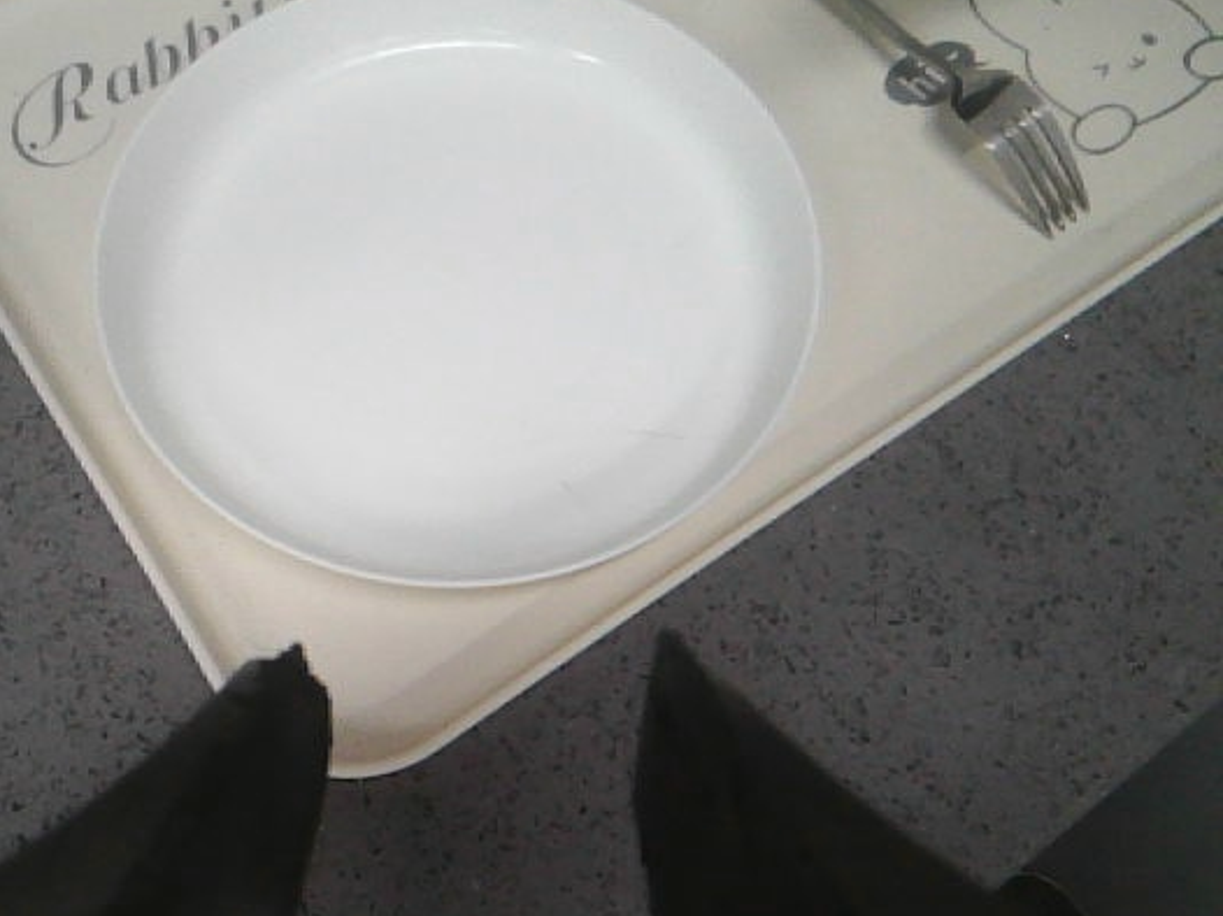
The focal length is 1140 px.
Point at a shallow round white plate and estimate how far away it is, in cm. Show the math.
Position in the image: (461, 252)
Edges: (98, 280), (817, 280)
Size in the image = 817 − 98 = 719 px
True size ≈ 18.4 cm
Depth = focal length × true size ÷ size in the image = 1140 × 18.4 ÷ 719 = 29.2 cm
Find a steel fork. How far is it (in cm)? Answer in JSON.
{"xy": [998, 103], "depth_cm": 32.6}
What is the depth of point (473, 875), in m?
0.252
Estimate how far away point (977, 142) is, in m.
0.327
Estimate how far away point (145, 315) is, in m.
0.296
